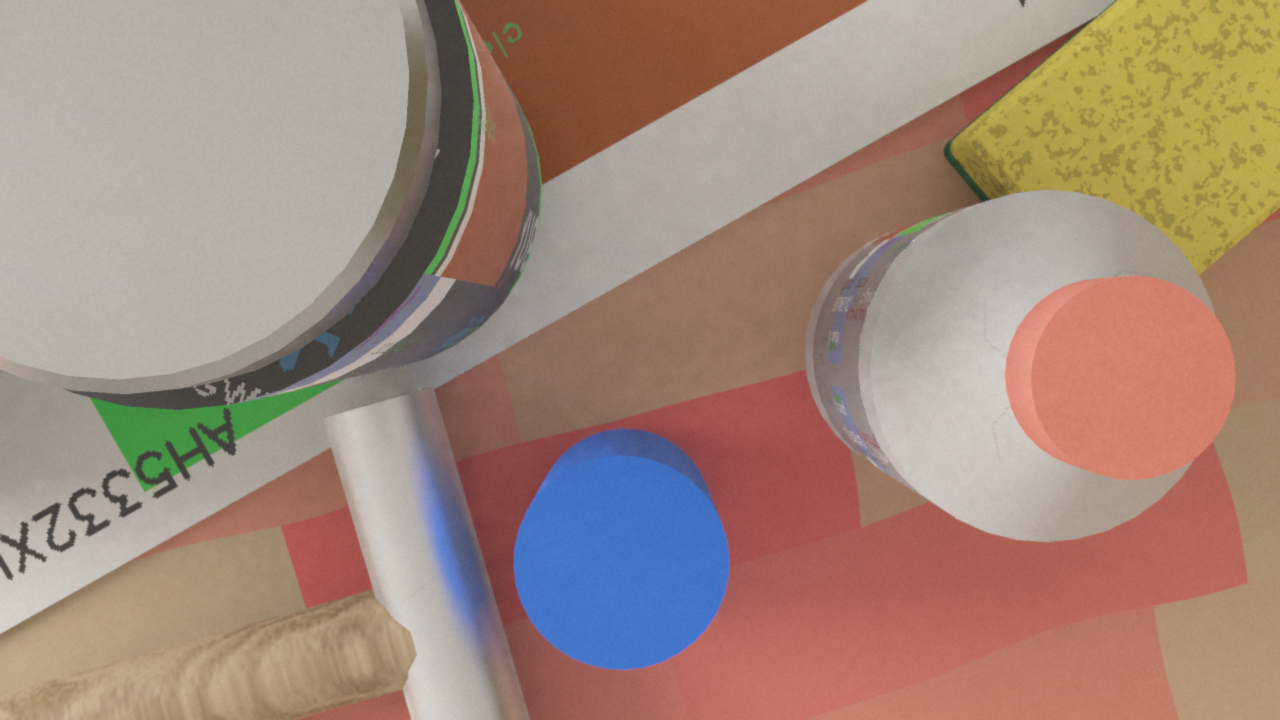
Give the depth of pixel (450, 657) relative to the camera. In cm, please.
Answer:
28.4 centimeters.
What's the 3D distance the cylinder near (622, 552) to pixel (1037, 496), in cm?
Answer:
8.4 centimeters.
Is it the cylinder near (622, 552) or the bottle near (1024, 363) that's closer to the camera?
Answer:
The bottle.
